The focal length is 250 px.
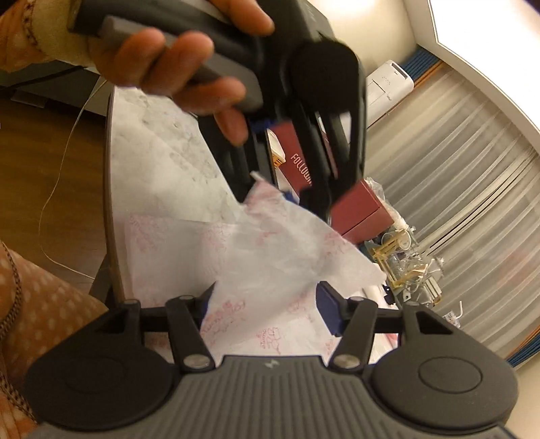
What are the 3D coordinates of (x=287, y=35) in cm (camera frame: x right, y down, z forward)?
(0.9, -11.6, 11.7)

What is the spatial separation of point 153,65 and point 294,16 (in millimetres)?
89

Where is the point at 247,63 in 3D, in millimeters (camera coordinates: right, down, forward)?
(-14, -95, 120)

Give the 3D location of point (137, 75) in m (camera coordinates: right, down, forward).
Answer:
(-0.063, -0.072, 0.088)

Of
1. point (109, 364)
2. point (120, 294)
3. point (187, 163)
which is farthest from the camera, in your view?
point (187, 163)

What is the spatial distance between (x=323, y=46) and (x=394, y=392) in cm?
15.8

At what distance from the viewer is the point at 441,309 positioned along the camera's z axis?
1.793m

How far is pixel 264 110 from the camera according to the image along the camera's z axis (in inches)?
5.63

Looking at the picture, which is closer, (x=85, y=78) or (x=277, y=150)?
(x=277, y=150)

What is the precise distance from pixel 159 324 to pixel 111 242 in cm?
8.5

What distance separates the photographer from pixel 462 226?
1.752 metres

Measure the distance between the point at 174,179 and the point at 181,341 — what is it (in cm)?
18.3

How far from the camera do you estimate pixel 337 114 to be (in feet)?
0.421

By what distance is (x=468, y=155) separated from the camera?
175.7cm

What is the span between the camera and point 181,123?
0.953 feet

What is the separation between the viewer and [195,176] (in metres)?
0.245

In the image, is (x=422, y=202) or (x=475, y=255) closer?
(x=475, y=255)

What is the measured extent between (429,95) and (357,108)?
2733 mm

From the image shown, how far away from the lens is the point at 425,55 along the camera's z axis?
5.997ft

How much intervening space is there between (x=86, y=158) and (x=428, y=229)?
2547 mm

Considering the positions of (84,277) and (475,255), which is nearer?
(84,277)

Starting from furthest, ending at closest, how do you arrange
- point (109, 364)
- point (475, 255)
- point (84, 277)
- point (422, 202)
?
1. point (422, 202)
2. point (475, 255)
3. point (84, 277)
4. point (109, 364)

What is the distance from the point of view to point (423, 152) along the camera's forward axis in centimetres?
204.0
